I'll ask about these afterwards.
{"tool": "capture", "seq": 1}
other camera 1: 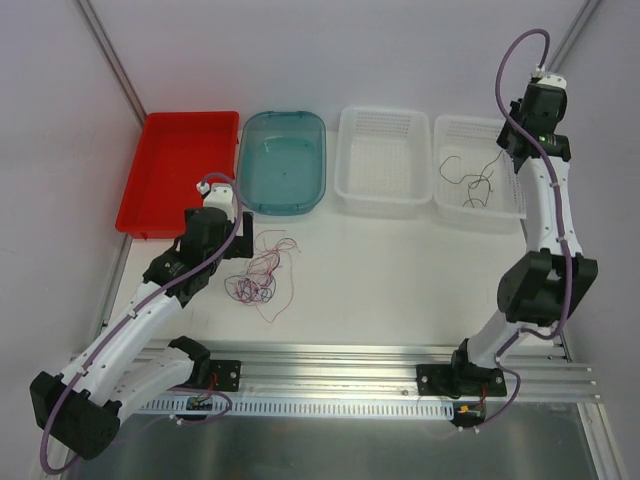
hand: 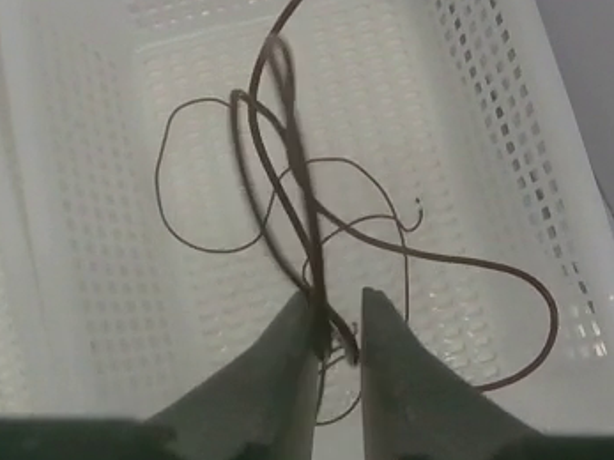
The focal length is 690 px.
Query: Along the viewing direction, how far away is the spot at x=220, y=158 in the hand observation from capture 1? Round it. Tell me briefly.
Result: About 0.47 m.
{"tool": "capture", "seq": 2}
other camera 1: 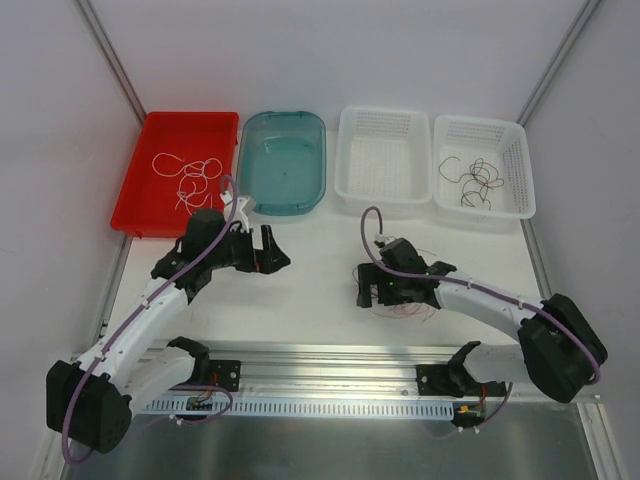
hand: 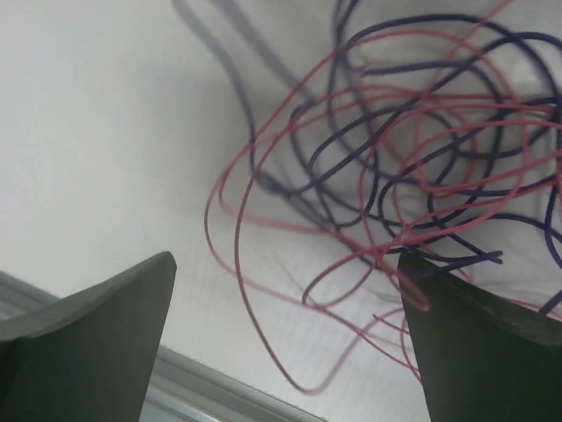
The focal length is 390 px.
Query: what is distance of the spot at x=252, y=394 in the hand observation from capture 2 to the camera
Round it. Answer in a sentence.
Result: It's about 0.22 m away.
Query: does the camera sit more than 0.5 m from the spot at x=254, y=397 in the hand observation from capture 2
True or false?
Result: False.
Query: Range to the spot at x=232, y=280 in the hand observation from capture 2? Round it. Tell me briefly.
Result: About 0.18 m.
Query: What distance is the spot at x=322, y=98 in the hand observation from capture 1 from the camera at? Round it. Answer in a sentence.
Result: The spot at x=322, y=98 in the hand observation from capture 1 sits about 0.48 m away.
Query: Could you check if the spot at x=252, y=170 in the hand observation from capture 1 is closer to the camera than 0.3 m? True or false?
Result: False.
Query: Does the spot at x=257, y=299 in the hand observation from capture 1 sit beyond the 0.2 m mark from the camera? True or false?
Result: True.
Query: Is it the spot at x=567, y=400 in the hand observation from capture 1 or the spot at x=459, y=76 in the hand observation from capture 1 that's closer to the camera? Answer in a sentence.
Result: The spot at x=567, y=400 in the hand observation from capture 1 is closer to the camera.
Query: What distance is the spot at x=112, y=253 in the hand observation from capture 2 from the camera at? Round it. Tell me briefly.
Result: About 0.20 m from the camera.
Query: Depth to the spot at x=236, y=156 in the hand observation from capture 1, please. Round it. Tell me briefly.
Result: 0.47 m, roughly.
